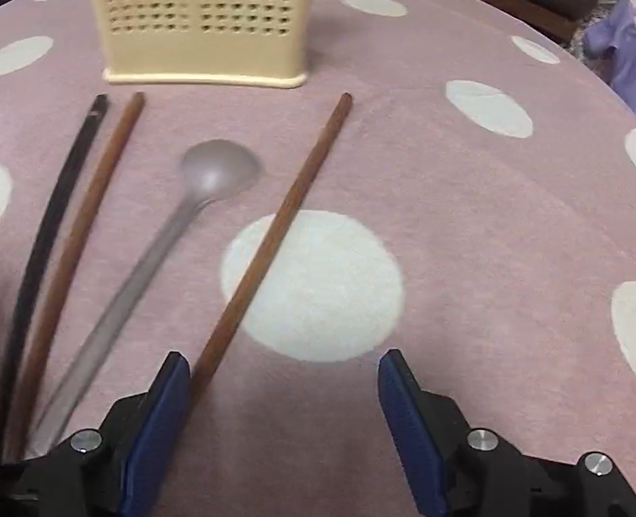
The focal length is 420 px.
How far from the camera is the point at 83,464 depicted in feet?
0.207

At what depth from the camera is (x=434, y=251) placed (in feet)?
0.595

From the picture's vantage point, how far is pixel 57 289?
0.142 meters

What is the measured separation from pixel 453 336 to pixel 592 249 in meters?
0.116

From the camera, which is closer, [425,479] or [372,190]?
[425,479]

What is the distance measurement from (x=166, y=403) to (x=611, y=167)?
328 millimetres

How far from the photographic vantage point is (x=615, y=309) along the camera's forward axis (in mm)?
177

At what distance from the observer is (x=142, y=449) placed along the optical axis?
73 millimetres

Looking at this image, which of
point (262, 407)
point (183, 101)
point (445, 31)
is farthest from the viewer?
point (445, 31)

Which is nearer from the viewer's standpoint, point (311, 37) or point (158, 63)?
point (158, 63)

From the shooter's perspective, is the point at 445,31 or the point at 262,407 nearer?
the point at 262,407

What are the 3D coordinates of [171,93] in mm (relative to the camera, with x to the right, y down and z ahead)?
(-88, -101, 230)

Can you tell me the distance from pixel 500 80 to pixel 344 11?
15.8cm

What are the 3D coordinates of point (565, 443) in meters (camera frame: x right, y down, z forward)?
(0.100, 0.073, 0.133)

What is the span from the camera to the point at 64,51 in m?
0.260

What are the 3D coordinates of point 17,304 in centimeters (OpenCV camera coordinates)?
(-11.9, 1.9, 13.5)

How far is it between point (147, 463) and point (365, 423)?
0.079m

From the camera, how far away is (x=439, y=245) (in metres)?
0.183

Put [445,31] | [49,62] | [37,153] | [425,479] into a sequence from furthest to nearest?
[445,31], [49,62], [37,153], [425,479]

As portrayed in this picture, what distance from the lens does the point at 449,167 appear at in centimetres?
21.9

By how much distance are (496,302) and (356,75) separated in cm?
18.1

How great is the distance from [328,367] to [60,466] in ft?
0.317

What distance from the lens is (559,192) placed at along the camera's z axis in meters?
0.224
